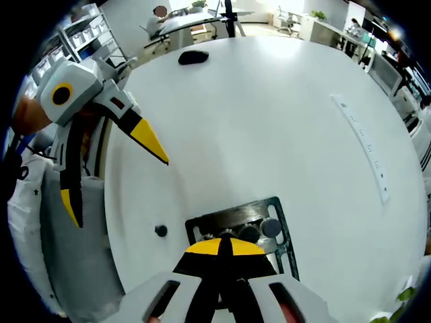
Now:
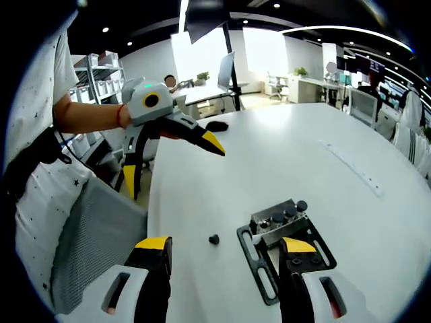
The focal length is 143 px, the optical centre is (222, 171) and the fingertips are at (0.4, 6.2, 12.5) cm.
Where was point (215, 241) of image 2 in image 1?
[162, 233]
